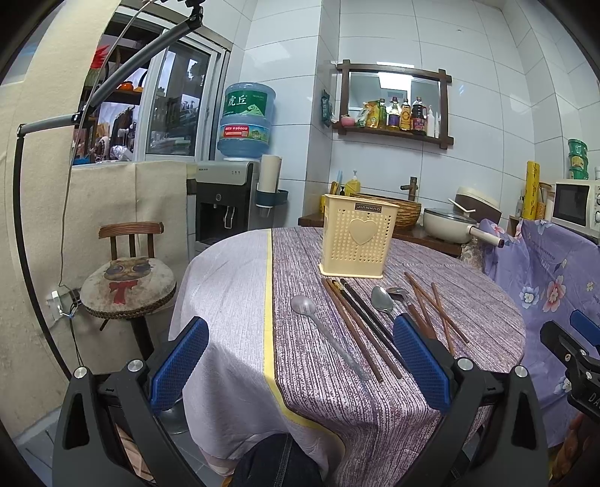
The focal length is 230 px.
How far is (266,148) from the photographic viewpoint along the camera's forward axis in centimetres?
105.9

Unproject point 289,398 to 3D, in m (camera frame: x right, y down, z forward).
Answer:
(-0.010, 0.136, 0.183)

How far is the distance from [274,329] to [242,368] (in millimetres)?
71

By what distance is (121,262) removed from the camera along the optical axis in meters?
0.615

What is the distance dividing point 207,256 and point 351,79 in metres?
1.478

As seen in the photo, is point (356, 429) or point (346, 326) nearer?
point (356, 429)

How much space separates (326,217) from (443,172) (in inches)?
46.38

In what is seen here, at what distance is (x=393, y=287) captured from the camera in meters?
0.392

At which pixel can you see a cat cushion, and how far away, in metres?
[128, 285], 0.490 metres

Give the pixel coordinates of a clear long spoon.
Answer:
(323,330)

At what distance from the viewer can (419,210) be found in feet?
3.289

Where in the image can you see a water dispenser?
[229,202]

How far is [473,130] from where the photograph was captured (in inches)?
38.82

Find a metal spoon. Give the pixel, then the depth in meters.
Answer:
(383, 300), 0.334 meters

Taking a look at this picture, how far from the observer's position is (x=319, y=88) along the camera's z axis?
3.343 ft

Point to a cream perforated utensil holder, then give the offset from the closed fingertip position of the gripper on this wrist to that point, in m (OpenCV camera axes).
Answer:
(358, 236), offset (0.110, -0.063, 0.292)

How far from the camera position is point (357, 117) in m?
1.207

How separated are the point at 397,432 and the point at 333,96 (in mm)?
1595

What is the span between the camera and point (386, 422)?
15.6cm

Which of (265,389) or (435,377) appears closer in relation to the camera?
(435,377)

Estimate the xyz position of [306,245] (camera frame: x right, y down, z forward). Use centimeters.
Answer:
(1.5, -1.5, 62.7)
